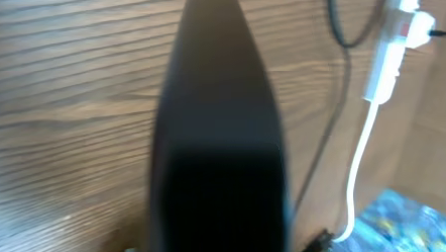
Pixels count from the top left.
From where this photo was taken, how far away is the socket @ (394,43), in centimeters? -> approximately 50.3 centimeters
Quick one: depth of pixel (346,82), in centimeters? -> approximately 49.3 centimeters
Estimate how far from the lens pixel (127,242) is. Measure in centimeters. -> approximately 28.3 centimeters
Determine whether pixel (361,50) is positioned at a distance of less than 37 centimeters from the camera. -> no
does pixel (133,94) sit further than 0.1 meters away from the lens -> yes
